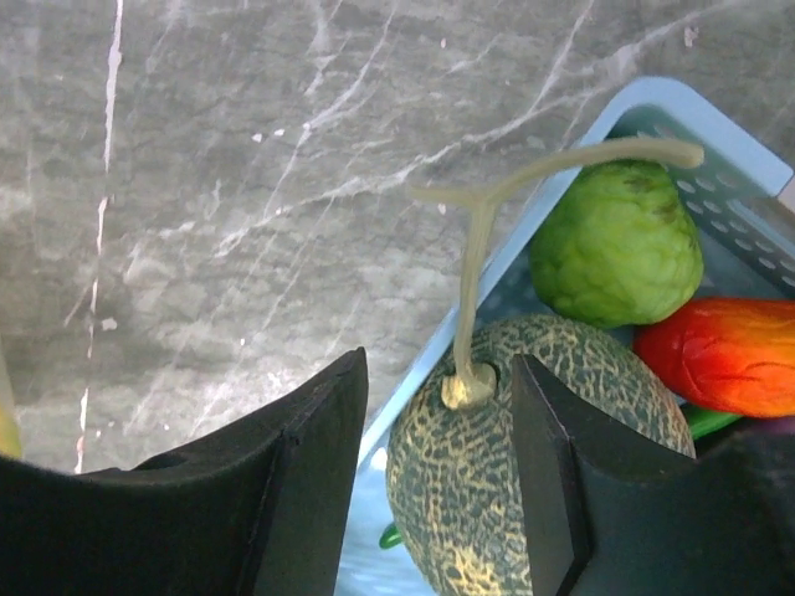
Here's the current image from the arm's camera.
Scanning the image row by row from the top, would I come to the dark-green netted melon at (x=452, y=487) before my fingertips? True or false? False.
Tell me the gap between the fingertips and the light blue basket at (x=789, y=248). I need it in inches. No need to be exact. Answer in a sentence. The light blue basket at (x=789, y=248) lies roughly 6in from the fingertips.
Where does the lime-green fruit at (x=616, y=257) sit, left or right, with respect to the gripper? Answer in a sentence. In the photo, the lime-green fruit at (x=616, y=257) is found to the right of the gripper.
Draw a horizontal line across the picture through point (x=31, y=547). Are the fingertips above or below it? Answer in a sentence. The fingertips appear above point (x=31, y=547) in the picture.
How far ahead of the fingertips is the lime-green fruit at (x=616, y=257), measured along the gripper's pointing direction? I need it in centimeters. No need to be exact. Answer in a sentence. In the gripper's forward direction, the gap from the tips to the lime-green fruit at (x=616, y=257) measures 6cm.
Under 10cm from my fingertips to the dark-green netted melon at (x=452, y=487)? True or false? true
